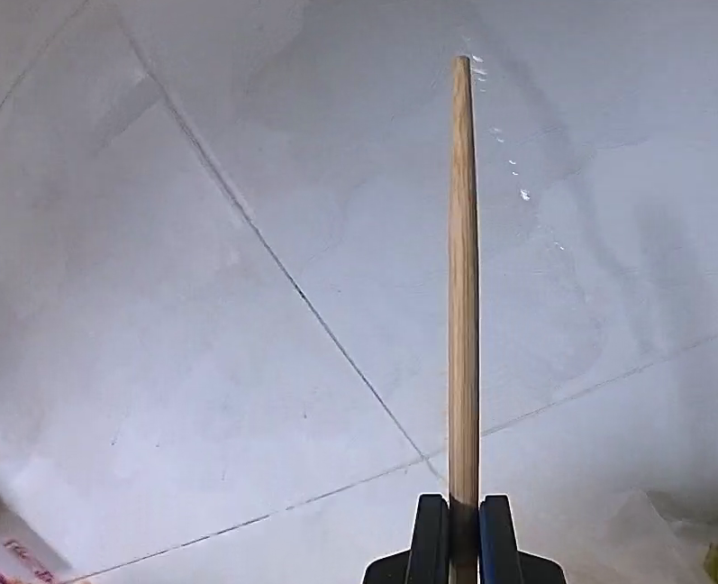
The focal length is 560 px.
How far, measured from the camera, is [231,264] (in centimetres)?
26.2

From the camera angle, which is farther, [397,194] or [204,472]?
[204,472]

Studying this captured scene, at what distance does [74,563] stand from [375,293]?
1.404 feet

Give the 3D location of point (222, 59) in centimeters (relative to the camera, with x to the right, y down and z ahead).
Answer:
(-6.1, -9.9, 22.0)

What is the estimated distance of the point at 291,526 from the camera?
0.34 meters

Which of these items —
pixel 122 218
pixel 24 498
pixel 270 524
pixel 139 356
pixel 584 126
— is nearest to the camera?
pixel 584 126

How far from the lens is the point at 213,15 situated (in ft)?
0.70

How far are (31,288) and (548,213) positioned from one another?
29.1 cm

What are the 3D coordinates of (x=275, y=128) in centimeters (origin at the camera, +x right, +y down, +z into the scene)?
(-3.7, -6.9, 22.9)

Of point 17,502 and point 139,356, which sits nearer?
point 139,356

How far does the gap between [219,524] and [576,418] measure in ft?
0.82

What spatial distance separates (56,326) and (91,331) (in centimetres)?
3.0

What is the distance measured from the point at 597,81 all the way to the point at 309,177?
0.12 metres

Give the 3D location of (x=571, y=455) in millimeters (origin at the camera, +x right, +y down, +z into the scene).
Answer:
(111, 85, 268)

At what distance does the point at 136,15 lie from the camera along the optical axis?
8.59 inches

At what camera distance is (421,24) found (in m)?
0.20

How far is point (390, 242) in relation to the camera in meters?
0.24

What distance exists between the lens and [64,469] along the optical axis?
0.37 metres

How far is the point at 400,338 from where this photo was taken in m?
0.26

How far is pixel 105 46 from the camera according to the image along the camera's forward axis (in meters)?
0.23

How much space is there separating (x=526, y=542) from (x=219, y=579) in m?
0.24

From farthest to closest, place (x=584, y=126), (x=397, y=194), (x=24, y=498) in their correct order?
(x=24, y=498) > (x=397, y=194) > (x=584, y=126)

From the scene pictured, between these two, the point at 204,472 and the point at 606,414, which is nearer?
the point at 606,414
